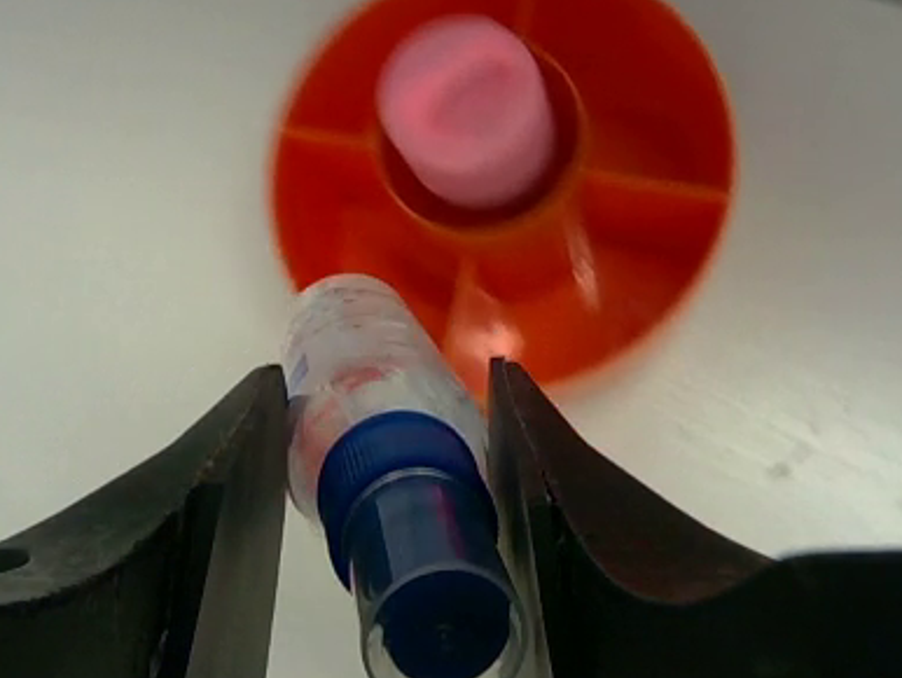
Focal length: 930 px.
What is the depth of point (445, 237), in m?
0.262
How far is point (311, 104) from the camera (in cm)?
30.5
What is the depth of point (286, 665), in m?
0.354
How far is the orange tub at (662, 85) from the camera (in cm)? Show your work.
Physical span ≈ 14.2 cm
Edges: (318, 46), (700, 275)
Apparent span = √((700 − 318)² + (275 − 46)²) = 445 px
Distance from the camera = focal length × physical span ÷ apparent span = 930 × 14.2 ÷ 445 = 29.7 cm
